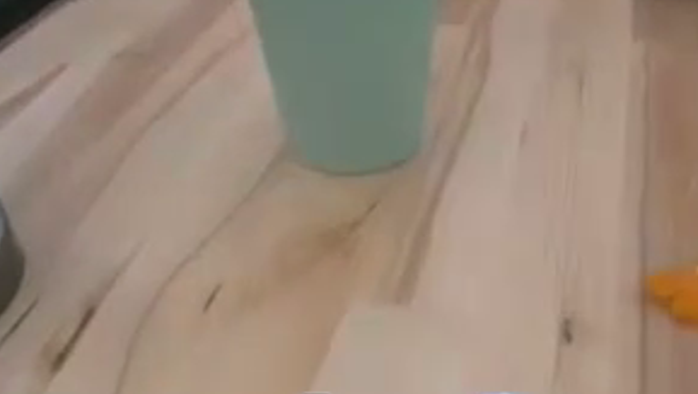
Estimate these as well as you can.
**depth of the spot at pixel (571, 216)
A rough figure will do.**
approx. 11 inches

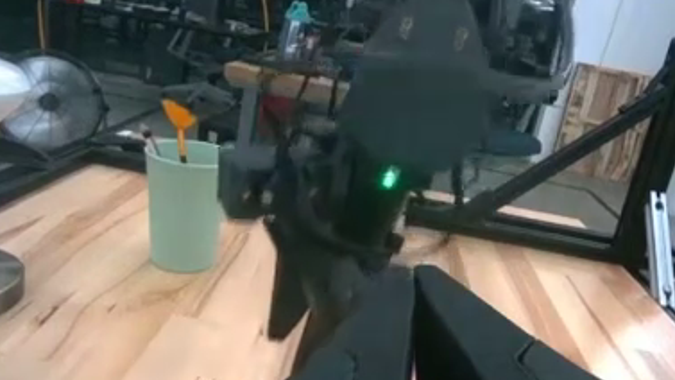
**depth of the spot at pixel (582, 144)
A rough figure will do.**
approx. 28 inches

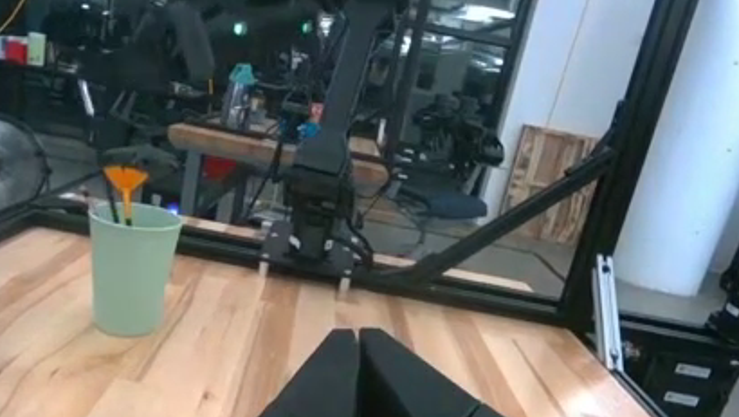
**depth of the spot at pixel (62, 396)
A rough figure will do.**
approx. 15 inches

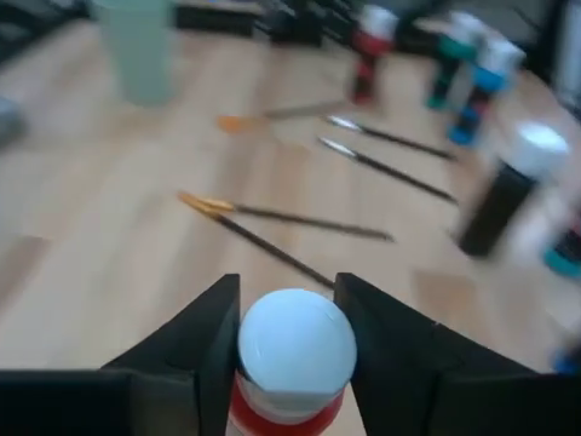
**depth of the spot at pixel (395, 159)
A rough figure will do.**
approx. 16 inches

